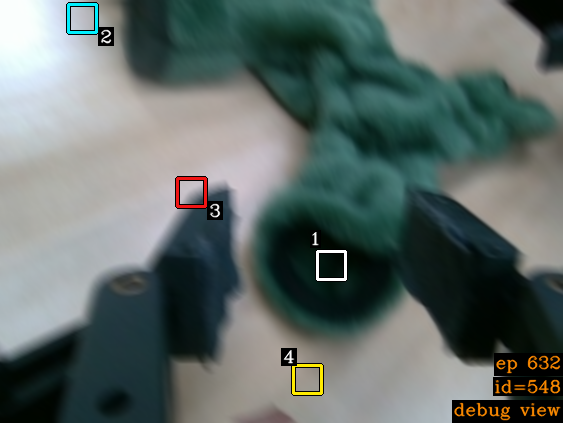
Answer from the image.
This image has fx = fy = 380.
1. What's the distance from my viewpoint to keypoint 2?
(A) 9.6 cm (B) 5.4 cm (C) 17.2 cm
C
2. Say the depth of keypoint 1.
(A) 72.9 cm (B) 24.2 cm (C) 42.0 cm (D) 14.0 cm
D
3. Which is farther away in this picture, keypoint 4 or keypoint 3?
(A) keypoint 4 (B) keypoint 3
B
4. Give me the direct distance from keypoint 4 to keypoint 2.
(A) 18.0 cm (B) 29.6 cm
A
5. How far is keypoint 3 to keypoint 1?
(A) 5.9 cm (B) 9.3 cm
A
